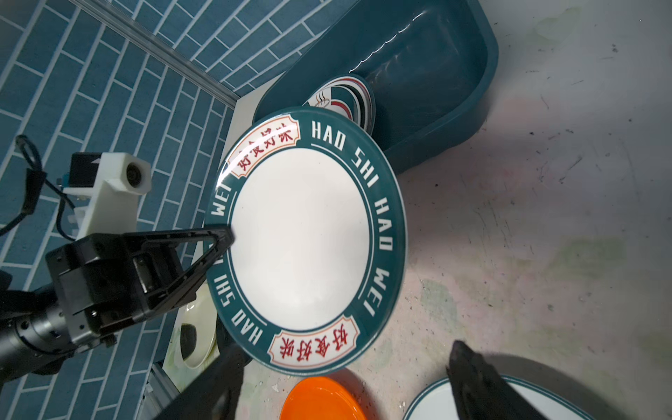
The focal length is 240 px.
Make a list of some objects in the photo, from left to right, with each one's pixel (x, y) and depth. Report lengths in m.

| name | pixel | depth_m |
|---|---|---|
| cream plastic dish | [211, 340] | 0.467 |
| orange bowl | [321, 398] | 0.281 |
| teal plastic bin | [429, 66] | 0.314 |

